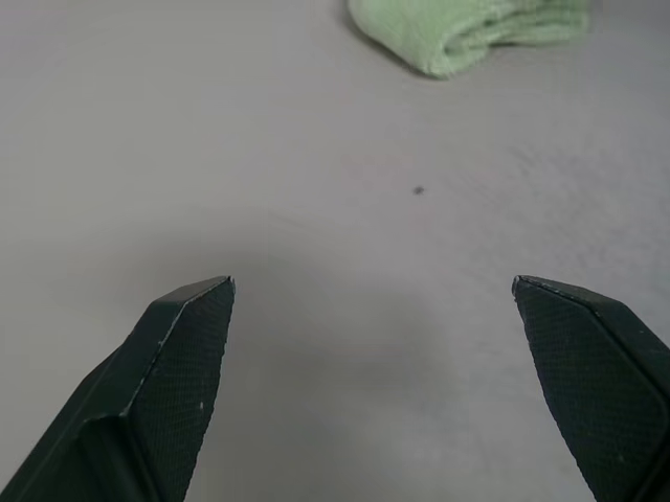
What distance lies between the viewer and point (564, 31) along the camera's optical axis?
1.002 feet

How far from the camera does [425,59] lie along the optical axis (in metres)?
0.260

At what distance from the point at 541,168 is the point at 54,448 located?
9.71 inches

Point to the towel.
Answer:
[460, 30]

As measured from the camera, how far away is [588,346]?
73 millimetres

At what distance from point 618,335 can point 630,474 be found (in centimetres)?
2.1

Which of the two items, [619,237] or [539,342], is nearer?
[539,342]

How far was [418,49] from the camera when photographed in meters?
0.262

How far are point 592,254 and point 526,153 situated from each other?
75 millimetres

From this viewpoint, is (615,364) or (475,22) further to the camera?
(475,22)

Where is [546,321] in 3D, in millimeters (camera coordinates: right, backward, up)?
(46, -88, -15)

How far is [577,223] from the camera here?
20.8cm

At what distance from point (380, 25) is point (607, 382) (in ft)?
0.897

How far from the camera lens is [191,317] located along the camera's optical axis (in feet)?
0.251

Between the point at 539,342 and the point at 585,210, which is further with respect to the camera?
the point at 585,210

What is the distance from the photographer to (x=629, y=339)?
6.7cm

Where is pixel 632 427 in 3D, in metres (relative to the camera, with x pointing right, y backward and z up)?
(0.045, -0.062, -0.027)

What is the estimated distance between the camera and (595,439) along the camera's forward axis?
71 millimetres
